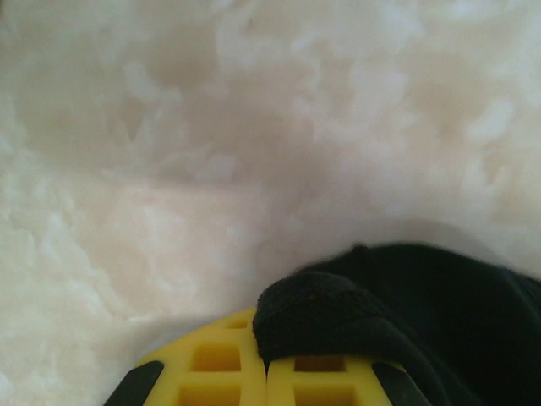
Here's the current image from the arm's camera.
Input: Identify the one closer to the camera: the spot at pixel column 359, row 146 or the t-shirt at column 321, row 314.
Output: The t-shirt at column 321, row 314.
Input: Can you estimate how far the spot at pixel column 285, row 267 is from the t-shirt at column 321, row 314 (inches)?
Output: Approximately 3.7 inches.
Input: In three-dimensional space, how far apart are the spot at pixel column 212, row 244 and the spot at pixel column 176, row 26 (inches)?
Output: Around 4.4 inches, point to point.
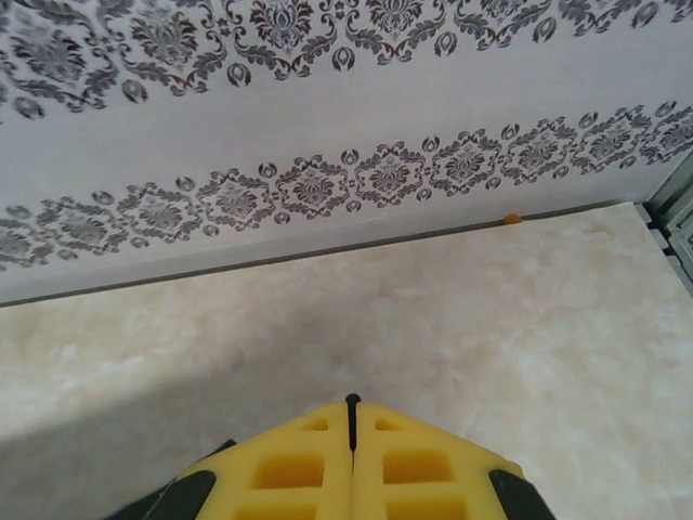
Input: Identify the one closer to the camera: the spot at pixel column 220, row 79 or the spot at pixel column 174, row 367.
Output: The spot at pixel column 220, row 79.
Input: Can you estimate how far the patterned back wall at column 325, row 184 is from the spot at pixel column 220, row 79 (inches)?
Output: Approximately 4.4 inches.
Input: In three-dimensional space, how far apart are the spot at pixel column 436, row 193 and the spot at pixel column 564, row 478 (inches)?
Output: Around 8.9 inches, point to point.
